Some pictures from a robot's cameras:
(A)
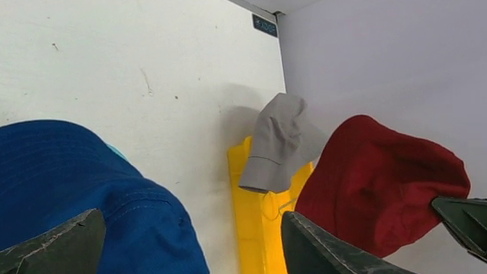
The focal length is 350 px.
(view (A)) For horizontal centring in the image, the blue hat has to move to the right.
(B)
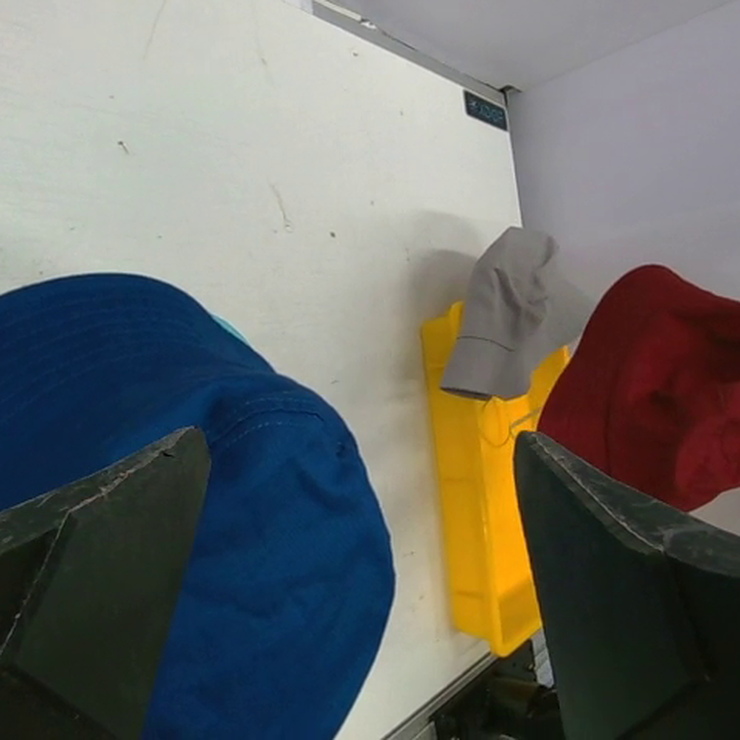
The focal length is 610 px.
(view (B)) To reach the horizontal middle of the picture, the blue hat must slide right.
